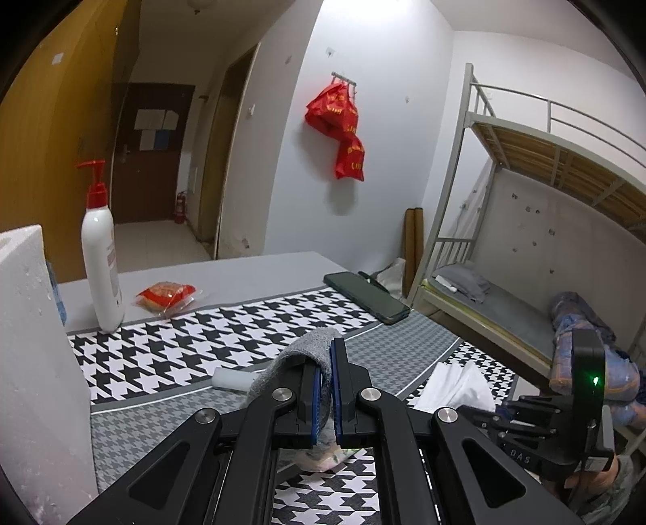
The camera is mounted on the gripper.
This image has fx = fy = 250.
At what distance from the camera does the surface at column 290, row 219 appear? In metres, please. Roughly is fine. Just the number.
1.4

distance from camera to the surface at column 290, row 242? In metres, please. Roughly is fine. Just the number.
1.5

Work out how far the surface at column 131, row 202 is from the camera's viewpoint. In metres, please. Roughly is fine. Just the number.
2.6

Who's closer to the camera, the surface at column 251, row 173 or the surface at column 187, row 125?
surface at column 251, row 173

